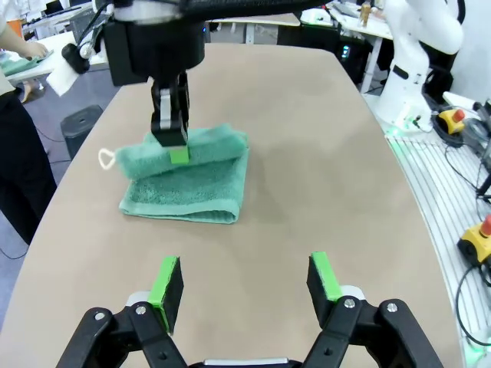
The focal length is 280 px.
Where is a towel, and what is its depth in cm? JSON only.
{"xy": [202, 191], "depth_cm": 39.9}
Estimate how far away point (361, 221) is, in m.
0.37
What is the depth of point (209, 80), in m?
0.64
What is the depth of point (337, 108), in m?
0.57
